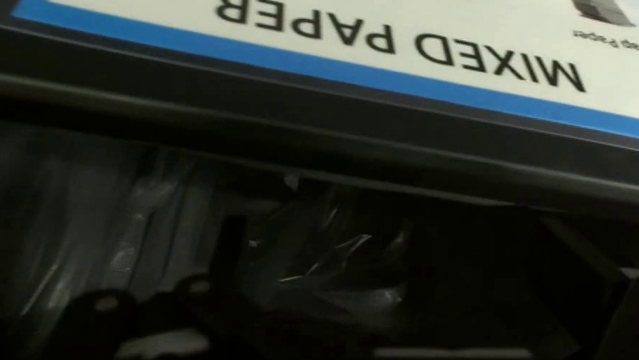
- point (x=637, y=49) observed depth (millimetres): 248
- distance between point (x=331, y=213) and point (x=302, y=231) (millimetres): 42
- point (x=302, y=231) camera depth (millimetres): 558
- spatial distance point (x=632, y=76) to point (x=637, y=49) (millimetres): 25
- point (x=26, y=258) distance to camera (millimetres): 354
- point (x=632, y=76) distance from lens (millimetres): 232
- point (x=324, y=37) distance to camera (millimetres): 192
